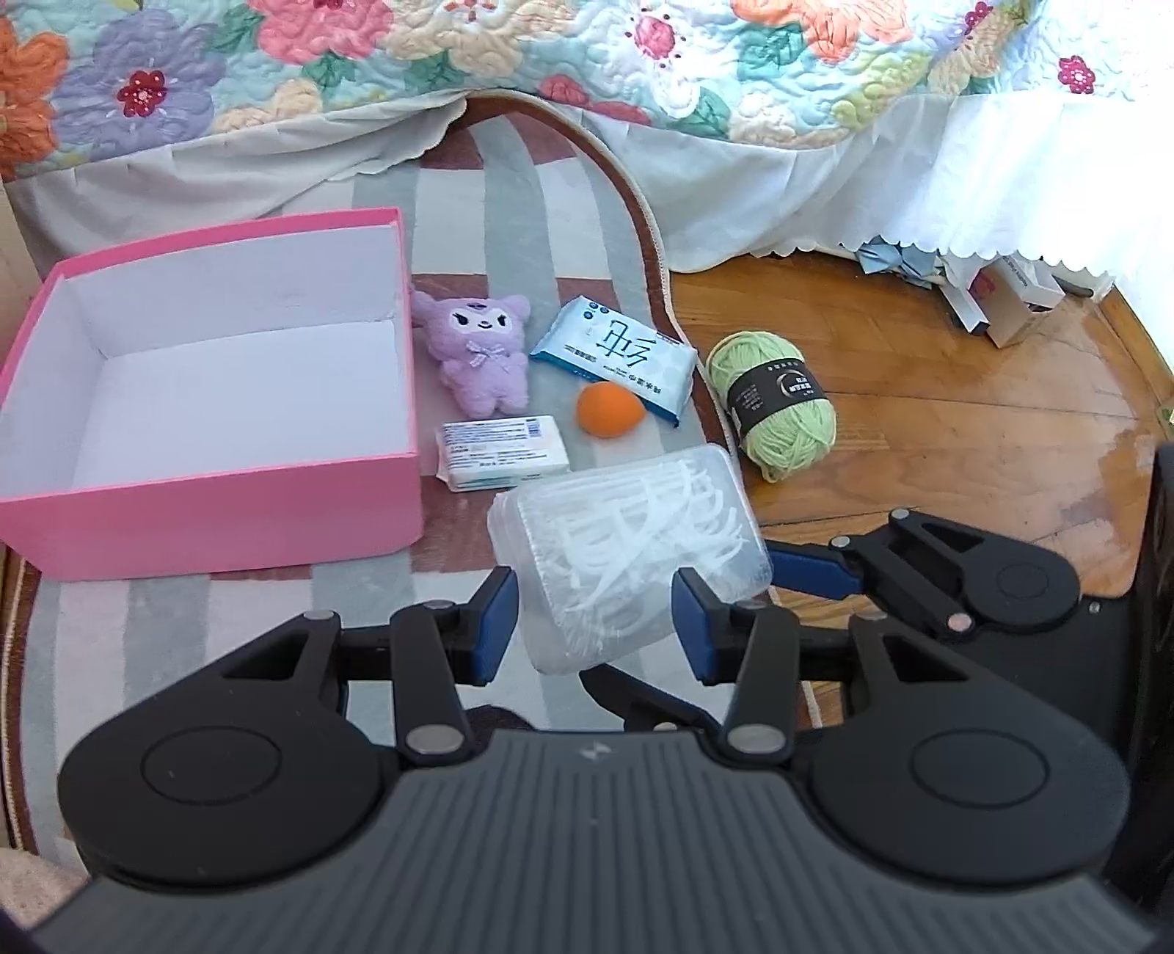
### Relative to the camera, where is the purple plush? Axes are x right, y down, z forward; units are inches.
[-3.0, -2.7, 14.7]

